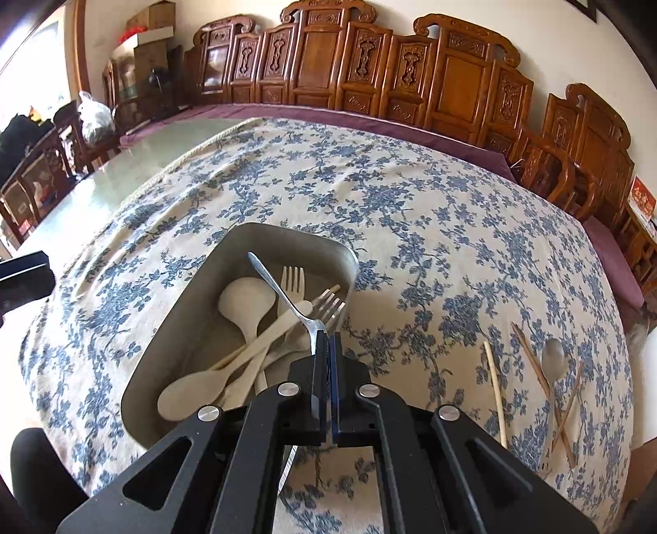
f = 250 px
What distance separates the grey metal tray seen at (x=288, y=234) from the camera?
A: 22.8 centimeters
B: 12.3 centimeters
A: 22.8 centimeters
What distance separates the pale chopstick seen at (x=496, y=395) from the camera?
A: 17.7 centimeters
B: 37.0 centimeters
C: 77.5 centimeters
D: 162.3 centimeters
A: 17.7 centimeters
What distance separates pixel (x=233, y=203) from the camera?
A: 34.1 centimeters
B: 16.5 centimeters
A: 34.1 centimeters
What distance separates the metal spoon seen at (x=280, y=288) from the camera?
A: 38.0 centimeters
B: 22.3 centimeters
B: 22.3 centimeters
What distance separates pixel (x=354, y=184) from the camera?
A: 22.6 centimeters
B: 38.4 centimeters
B: 38.4 centimeters
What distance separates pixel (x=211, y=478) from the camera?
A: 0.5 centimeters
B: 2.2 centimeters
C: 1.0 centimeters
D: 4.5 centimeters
D: 4.5 centimeters
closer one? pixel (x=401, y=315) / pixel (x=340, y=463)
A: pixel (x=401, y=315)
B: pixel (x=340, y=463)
B: pixel (x=340, y=463)
